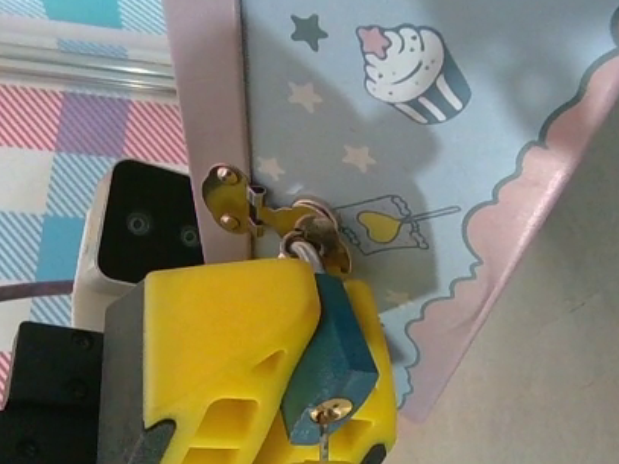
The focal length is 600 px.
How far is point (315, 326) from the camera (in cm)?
11.0
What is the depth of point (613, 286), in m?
0.193
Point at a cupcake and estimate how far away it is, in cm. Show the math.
Location: (412, 75)
Edge pixels: (366, 81), (456, 66)
Size in the image = sqrt((456 - 366)^2 + (81 - 66)^2) = 91 px
Physical size: about 1.5 cm
Depth = focal length * physical size / size in the image = 600 * 1.5 / 91 = 9.9 cm
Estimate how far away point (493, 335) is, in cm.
27.1
